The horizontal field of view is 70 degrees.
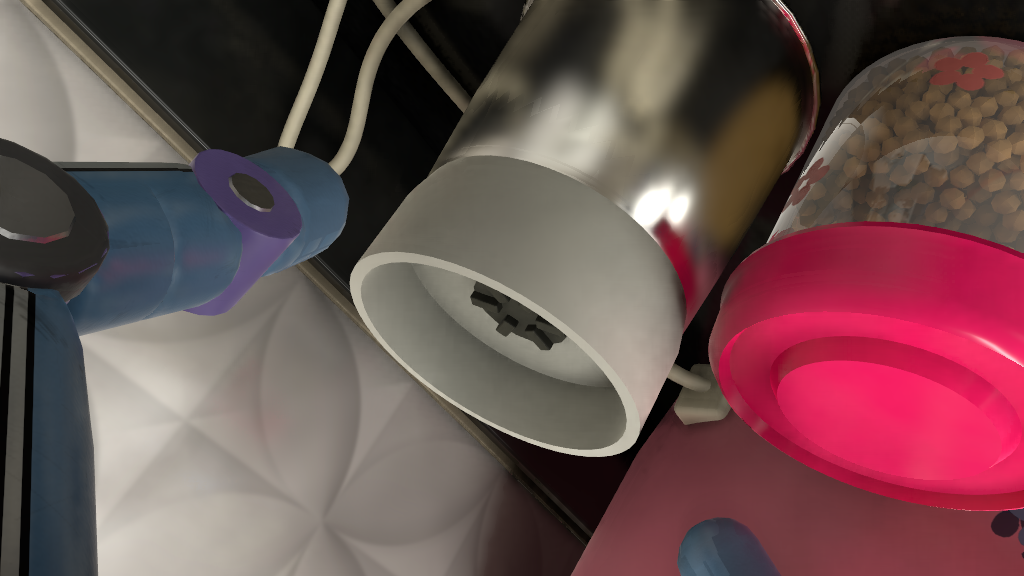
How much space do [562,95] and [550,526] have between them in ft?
0.934

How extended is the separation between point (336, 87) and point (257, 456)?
157 millimetres

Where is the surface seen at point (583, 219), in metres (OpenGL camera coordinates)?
(0.017, 0.016, -0.170)

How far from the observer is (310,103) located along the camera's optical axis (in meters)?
0.282

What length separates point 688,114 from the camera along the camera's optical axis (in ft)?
0.622

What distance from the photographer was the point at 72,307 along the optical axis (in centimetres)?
8.7

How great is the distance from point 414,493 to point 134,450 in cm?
12.8

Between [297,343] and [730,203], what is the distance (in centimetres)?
19.2

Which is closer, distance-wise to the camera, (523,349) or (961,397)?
(961,397)

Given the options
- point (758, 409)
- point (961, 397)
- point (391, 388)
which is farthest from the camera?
point (391, 388)

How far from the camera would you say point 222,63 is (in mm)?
280

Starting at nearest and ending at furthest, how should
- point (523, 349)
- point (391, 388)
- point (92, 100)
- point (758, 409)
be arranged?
point (758, 409) → point (523, 349) → point (92, 100) → point (391, 388)

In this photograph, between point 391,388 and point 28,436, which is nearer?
point 28,436

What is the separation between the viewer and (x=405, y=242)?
17.3 centimetres

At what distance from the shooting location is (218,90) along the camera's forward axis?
0.915ft

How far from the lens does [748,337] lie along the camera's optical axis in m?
0.174

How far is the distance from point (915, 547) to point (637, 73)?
164mm

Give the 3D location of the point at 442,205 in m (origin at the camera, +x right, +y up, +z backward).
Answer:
(-0.017, 0.020, -0.176)

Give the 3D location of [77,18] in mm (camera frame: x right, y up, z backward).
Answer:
(-146, 91, -247)

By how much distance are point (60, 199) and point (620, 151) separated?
0.416 ft

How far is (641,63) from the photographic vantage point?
192 millimetres

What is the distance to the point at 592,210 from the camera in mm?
173

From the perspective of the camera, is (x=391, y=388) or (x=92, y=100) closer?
(x=92, y=100)
